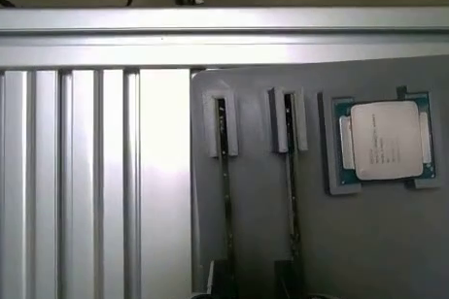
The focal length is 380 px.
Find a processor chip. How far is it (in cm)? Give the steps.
Location: (389, 151)
Opposite edges: (386, 101), (392, 178)
Apparent size = √((392 − 386)² + (178 − 101)²) = 77 px
Actual size ≈ 4.2 cm
Depth = focal length × actual size / apparent size = 380 × 4.2 / 77 = 20.7 cm
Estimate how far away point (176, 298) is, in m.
0.223
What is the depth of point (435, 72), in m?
0.222
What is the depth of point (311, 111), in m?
0.218
